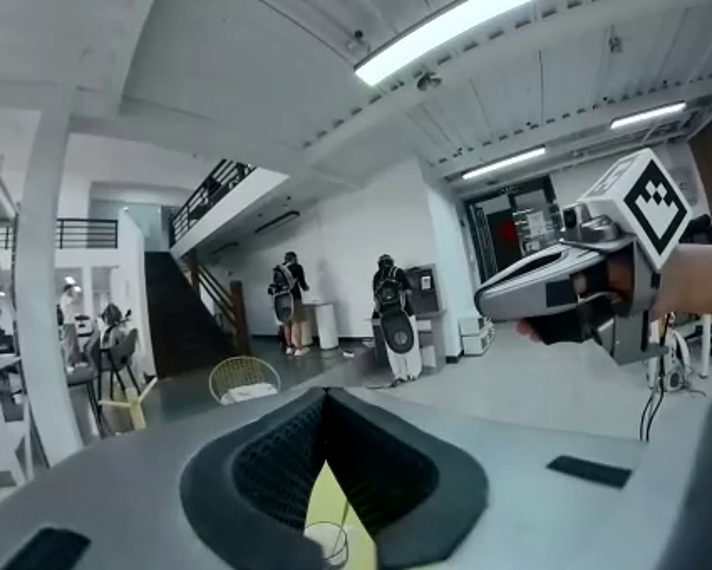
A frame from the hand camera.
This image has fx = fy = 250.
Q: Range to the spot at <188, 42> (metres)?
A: 0.987 m.
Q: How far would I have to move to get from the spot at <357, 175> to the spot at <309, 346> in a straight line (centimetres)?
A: 286.1 cm.
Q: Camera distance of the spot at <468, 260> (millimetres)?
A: 4777 mm.
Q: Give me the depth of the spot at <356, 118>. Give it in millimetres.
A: 2241 mm.
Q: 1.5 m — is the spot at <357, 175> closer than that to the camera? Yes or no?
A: No.
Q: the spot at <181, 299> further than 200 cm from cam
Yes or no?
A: Yes.
